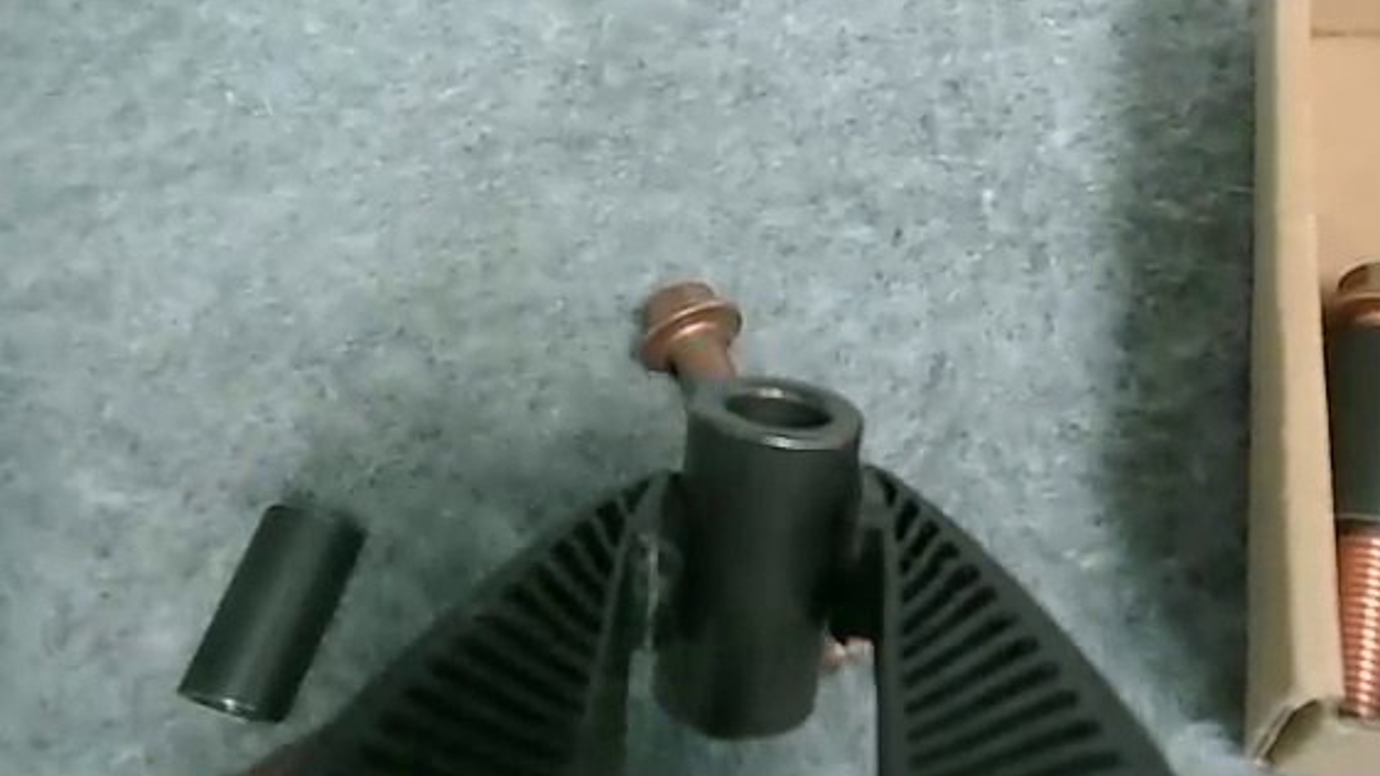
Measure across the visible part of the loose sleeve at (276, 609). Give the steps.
Real size ≈ 1.8 cm
Edges: (227, 587), (325, 632)
Size in pixels = √((325 − 227)² + (632 − 587)²) = 108 px
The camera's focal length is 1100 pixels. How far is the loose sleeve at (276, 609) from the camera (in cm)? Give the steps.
Depth = focal length × real size / size in pixels = 1100 × 1.8 / 108 = 18.3 cm
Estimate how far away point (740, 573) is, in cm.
11.9
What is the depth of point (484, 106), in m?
0.262
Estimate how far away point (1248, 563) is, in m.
0.176
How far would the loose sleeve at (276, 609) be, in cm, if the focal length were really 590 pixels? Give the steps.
Depth = focal length × real size / size in pixels = 590 × 1.8 / 108 = 9.8 cm
